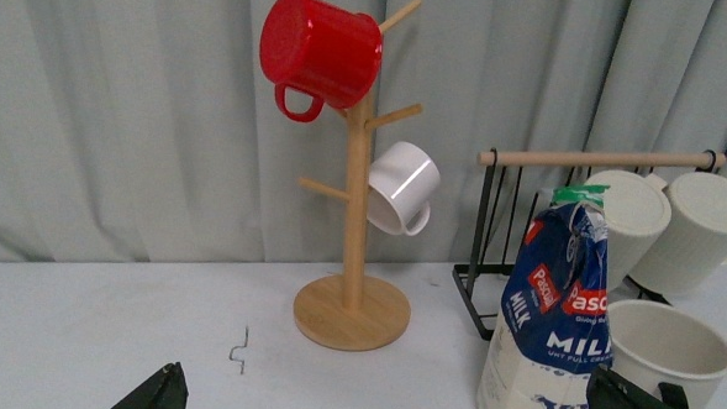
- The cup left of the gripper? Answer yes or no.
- No
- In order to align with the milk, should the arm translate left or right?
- My answer: right.
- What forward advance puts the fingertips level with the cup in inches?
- Around 9.9 in forward.
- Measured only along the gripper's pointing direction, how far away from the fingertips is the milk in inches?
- 6.4 in more.
